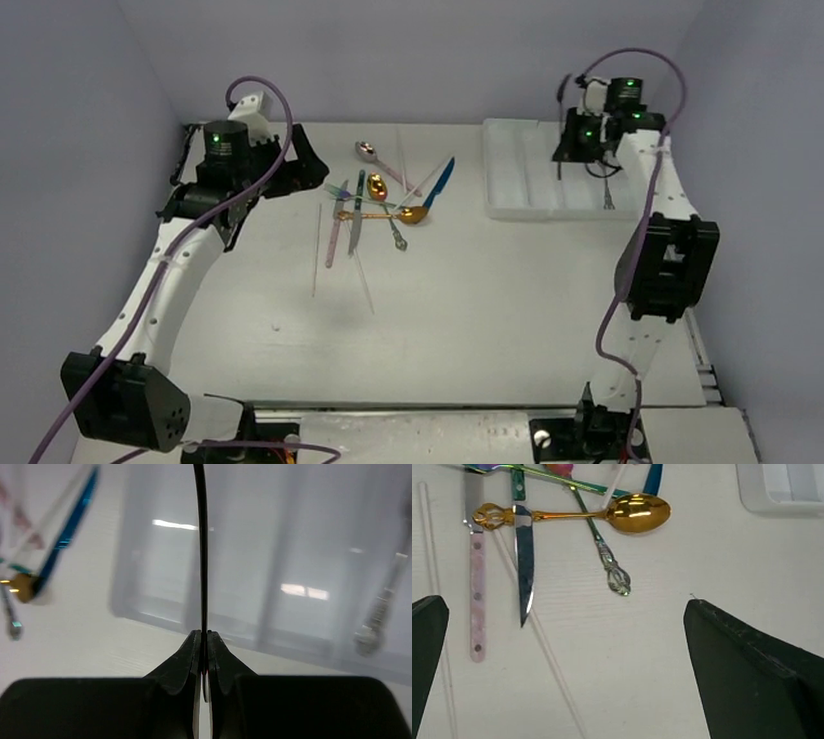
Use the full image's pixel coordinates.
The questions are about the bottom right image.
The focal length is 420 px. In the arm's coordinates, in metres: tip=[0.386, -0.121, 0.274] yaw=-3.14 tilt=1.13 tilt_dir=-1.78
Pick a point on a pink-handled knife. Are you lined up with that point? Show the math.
Pink-handled knife: at (474, 584)
Spot straight below the gripper: (461, 629)
Error right in the image: about 0.009 m
Error up in the image: about 0.040 m
Image right, in the arm's axes = (cos(yaw), sin(yaw)) = (cos(-3.14), sin(-3.14)) = (-1.000, -0.002)
Image up, in the arm's axes = (-sin(yaw), cos(yaw)) = (0.002, -1.000)
Move = error right * image right + error up * image up = 0.009 * (-1.000, -0.002) + 0.040 * (0.002, -1.000) = (-0.009, -0.040) m
Goal = tip + move = (0.386, -0.121) + (-0.009, -0.040) = (0.377, -0.161) m
Distance to move = sqrt((-0.009)^2 + (-0.040)^2) = 0.041 m
Lined up (within 0.02 m)? 0.041 >= 0.02, so no
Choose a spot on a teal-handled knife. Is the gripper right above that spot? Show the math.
Teal-handled knife: at (524, 552)
Spot straight below the gripper: (461, 629)
Error right in the image: about 0.052 m
Error up in the image: about 0.074 m
Image right, in the arm's axes = (cos(yaw), sin(yaw)) = (cos(-3.14), sin(-3.14)) = (-1.000, -0.002)
Image up, in the arm's axes = (-sin(yaw), cos(yaw)) = (0.002, -1.000)
Move = error right * image right + error up * image up = 0.052 * (-1.000, -0.002) + 0.074 * (0.002, -1.000) = (-0.052, -0.074) m
Goal = tip + move = (0.386, -0.121) + (-0.052, -0.074) = (0.334, -0.195) m
Distance to move = sqrt((-0.052)^2 + (-0.074)^2) = 0.090 m
Lined up (within 0.02 m)? 0.090 >= 0.02, so no
